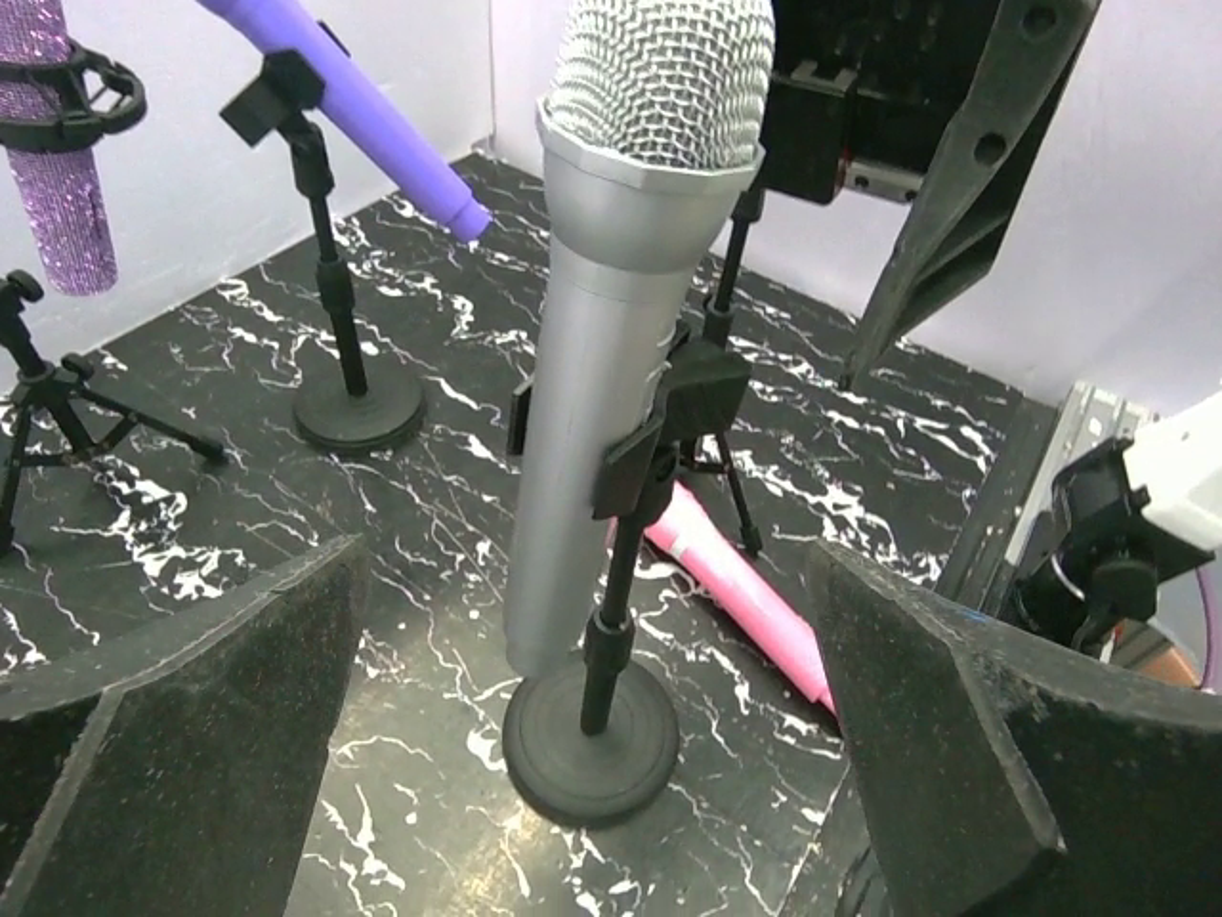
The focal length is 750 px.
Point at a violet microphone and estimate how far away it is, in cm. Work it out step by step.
Position in the image: (350, 113)
Edges: (334, 122), (371, 83)
Apparent size = sqrt((371 - 334)^2 + (122 - 83)^2) = 54 px
Real size: about 3.2 cm
Distance = focal length * real size / apparent size = 750 * 3.2 / 54 = 44.4 cm
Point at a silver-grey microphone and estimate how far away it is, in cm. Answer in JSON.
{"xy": [652, 113], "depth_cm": 14.5}
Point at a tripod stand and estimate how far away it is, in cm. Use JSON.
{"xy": [48, 386], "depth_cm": 50.9}
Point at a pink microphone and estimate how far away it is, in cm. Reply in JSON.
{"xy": [684, 533], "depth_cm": 53.5}
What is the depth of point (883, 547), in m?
0.58
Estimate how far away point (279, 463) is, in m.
0.59
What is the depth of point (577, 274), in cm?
17.4
